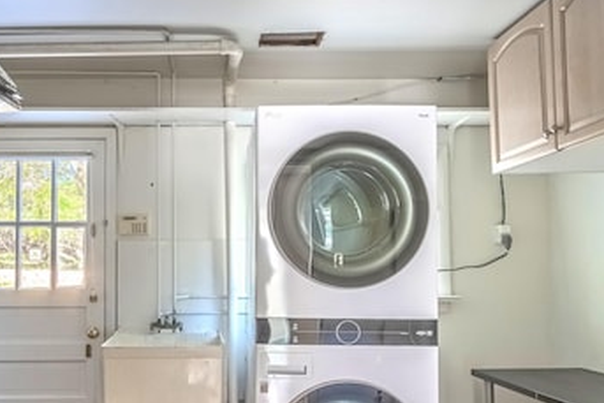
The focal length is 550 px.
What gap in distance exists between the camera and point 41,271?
117 inches

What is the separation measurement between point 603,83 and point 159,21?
70.8 inches

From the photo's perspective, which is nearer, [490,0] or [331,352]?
[331,352]

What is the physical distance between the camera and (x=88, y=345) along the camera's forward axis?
9.73 ft

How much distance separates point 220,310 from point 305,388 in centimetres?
118

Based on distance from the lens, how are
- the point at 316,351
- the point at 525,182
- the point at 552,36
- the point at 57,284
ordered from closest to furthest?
the point at 316,351
the point at 552,36
the point at 57,284
the point at 525,182

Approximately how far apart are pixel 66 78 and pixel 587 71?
2.43m

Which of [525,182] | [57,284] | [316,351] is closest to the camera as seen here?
[316,351]

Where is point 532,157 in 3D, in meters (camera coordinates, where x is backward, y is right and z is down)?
(-2.61, 0.96, -0.17)

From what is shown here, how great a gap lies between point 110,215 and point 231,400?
4.17ft

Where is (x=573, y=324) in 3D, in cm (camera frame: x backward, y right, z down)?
(-331, 147, 70)

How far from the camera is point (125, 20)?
255 centimetres

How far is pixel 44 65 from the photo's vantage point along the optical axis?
2.90m

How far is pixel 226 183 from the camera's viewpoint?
3192mm

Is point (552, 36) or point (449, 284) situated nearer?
point (552, 36)

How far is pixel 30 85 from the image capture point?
2.92 metres

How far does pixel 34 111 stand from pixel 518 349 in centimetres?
303

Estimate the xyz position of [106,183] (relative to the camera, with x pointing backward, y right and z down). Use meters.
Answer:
(-3.12, -1.15, -0.11)

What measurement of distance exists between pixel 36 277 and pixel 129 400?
1.02 meters

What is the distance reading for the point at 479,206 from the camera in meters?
3.50

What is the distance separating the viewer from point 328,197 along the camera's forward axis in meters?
2.21

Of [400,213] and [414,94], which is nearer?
[400,213]

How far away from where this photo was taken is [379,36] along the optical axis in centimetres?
298
